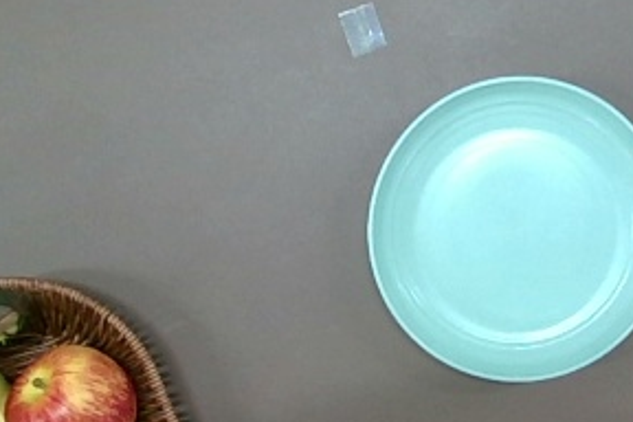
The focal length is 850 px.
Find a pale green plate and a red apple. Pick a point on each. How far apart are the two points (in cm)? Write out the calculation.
Pale green plate: at (522, 207), depth ≈ 57.1 cm
Red apple: at (73, 405), depth ≈ 52.4 cm
Offset across the image ≈ 30.9 cm
Depth offset = 57.1 - 52.4 = 4.7 cm
Straight-line distance = √(offset across the image² + depth offset²) = √(30.9² + 4.7²) = 31.3 cm
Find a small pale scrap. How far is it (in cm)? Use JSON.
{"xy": [361, 20], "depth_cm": 55.7}
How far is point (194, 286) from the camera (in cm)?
58.2
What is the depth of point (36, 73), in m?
0.561
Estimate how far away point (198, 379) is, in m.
0.591
